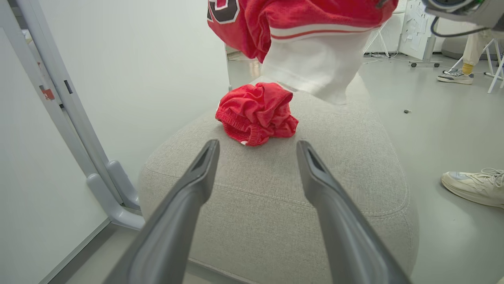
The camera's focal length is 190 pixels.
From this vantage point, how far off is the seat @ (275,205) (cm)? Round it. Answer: 30cm
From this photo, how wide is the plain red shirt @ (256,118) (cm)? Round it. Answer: 15cm
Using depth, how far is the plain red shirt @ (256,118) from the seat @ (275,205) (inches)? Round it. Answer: 6in
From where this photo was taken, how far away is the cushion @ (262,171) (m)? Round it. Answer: 0.34m
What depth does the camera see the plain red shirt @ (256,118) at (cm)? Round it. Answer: 37cm
